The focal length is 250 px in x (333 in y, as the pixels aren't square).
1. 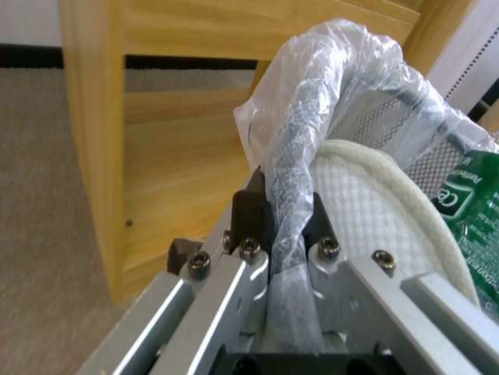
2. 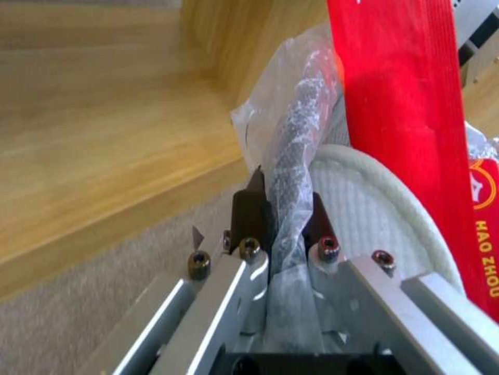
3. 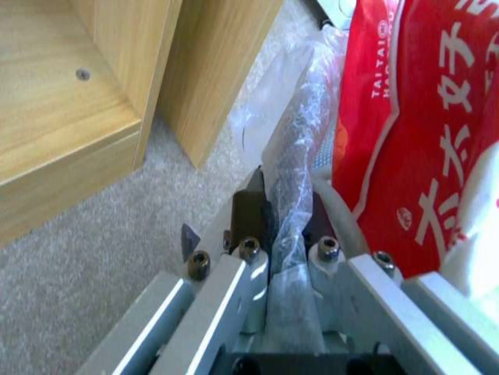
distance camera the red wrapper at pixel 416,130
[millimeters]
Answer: 150
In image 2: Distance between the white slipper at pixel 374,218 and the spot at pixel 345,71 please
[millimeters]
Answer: 84
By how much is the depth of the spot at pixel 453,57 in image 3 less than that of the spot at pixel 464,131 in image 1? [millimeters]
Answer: 93
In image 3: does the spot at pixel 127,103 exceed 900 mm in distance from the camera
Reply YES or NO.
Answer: NO
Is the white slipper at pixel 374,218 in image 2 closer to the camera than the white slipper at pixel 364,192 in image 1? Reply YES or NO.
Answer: YES
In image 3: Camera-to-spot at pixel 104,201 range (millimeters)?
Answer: 380
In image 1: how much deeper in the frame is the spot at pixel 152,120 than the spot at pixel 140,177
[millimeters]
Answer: 105
